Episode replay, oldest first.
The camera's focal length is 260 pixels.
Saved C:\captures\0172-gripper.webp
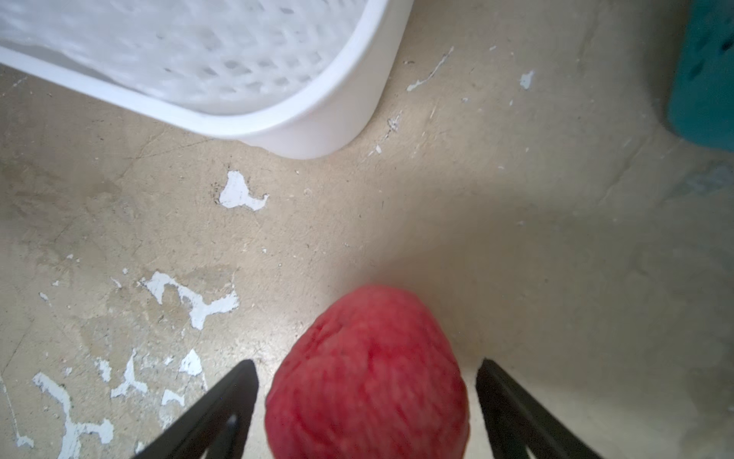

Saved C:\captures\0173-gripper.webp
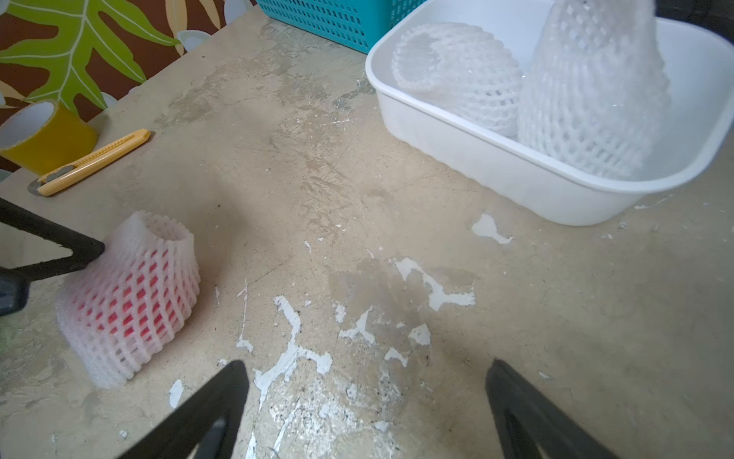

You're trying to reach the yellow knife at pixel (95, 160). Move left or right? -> left
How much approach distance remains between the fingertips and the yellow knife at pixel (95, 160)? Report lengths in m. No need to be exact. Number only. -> 0.27
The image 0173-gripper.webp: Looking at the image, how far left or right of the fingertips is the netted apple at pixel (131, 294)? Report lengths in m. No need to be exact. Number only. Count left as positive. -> 0.16
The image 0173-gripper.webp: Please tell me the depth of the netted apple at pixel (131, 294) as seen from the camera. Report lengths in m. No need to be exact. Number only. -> 0.18
